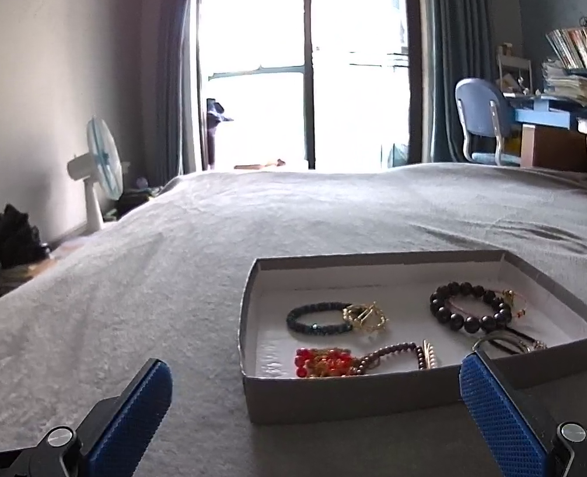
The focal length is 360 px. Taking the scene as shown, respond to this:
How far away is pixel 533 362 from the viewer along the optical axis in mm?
193

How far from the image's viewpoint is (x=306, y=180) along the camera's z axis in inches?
37.94

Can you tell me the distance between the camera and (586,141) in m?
0.965

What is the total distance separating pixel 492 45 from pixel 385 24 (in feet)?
2.724

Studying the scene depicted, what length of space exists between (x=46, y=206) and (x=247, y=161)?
1866 mm

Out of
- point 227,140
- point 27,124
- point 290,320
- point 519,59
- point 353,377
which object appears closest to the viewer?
point 353,377

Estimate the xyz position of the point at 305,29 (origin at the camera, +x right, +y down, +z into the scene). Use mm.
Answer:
(67, -1615, 2441)

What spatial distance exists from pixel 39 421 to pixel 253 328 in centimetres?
18.6

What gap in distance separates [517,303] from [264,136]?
2840 millimetres

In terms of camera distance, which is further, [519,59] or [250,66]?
[250,66]

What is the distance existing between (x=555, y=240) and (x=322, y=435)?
1.792 feet

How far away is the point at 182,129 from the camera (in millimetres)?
2471

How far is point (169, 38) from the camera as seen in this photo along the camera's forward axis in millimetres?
2161

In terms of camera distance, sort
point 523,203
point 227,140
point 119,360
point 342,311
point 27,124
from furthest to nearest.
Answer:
1. point 227,140
2. point 27,124
3. point 523,203
4. point 342,311
5. point 119,360

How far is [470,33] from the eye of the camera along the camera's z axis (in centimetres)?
199.9

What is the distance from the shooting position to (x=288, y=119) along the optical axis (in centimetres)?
285.6

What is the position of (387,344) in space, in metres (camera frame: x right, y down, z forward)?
(0.075, 0.085, 0.274)

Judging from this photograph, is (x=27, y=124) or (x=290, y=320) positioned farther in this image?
(x=27, y=124)

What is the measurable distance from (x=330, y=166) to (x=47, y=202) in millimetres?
2075

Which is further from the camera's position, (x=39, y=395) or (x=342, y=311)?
(x=342, y=311)

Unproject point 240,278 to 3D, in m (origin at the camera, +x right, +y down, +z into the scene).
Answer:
(-0.060, 0.045, 0.404)

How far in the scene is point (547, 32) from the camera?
1.688 metres

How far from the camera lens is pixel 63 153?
1.563 meters
